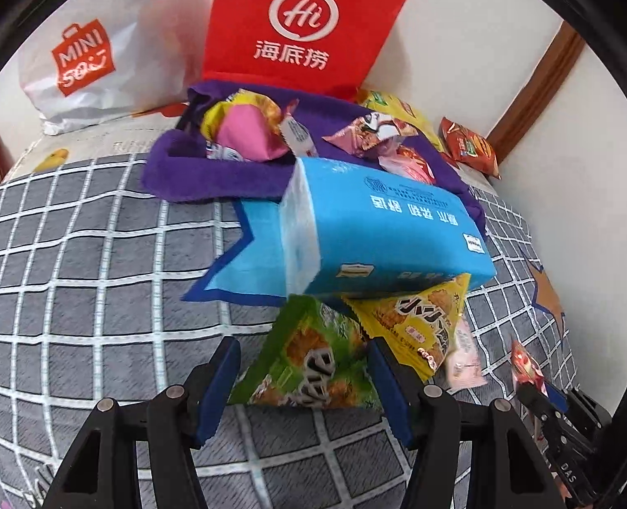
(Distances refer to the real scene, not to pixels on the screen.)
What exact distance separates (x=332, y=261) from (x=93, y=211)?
0.186m

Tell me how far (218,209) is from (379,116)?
0.195 meters

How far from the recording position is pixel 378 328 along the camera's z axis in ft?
0.401

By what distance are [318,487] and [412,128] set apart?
332mm

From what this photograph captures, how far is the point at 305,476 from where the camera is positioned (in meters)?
0.095

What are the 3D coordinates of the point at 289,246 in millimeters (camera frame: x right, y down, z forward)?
(-16, -5, 165)

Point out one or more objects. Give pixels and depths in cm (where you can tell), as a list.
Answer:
- blue tissue pack (387, 230): 13.8 cm
- red paper bag (296, 34)
- yellow triangular pack (417, 323): 11.8 cm
- white plastic bag (94, 59)
- purple cloth (209, 175): 16.0 cm
- green triangular snack pack (312, 361): 9.8 cm

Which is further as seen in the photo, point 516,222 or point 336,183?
point 516,222

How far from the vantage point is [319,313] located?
0.326ft

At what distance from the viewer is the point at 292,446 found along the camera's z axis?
10.6 cm

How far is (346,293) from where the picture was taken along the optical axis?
141 millimetres

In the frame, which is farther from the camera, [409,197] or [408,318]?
[409,197]

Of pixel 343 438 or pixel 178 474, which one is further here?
pixel 343 438

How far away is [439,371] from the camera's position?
0.158m

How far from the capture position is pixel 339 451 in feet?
0.361

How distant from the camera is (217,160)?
0.159 metres

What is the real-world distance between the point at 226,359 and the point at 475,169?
2.062 feet

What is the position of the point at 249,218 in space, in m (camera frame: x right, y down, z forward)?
(-0.047, -0.027, 0.185)
